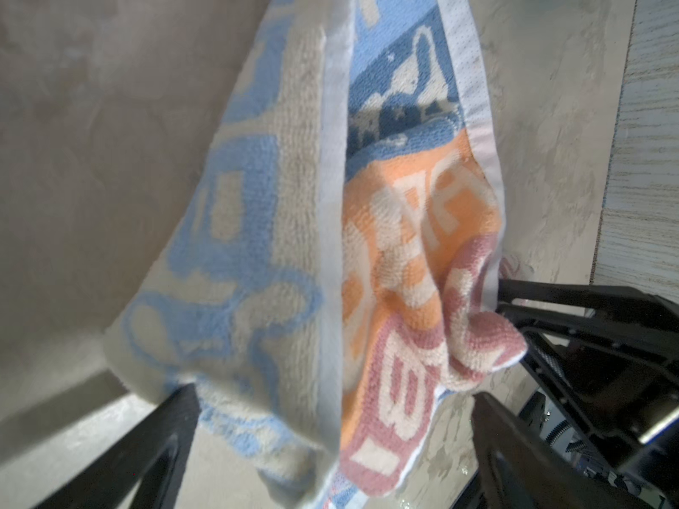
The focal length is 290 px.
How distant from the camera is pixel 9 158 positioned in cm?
7.0

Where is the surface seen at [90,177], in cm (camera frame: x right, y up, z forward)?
(-7.2, 2.1, 8.0)

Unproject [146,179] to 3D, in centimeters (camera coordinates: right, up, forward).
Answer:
(-6.1, 2.2, 8.8)

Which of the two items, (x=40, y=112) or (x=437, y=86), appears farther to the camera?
(x=437, y=86)

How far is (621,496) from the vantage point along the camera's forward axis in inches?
7.22

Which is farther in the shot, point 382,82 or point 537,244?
point 537,244

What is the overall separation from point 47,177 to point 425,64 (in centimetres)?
15.4

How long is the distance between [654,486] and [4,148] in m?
0.26

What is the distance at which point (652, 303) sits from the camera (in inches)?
6.15

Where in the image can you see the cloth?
(382, 264)

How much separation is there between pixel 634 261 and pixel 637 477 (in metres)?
0.43

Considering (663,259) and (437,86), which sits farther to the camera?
(663,259)

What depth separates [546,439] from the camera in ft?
1.41

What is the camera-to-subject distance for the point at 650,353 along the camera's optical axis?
0.13 metres

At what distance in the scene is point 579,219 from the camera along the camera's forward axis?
0.34 metres

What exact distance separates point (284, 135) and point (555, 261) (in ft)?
1.20

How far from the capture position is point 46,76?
0.07 m

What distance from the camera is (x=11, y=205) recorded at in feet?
0.24
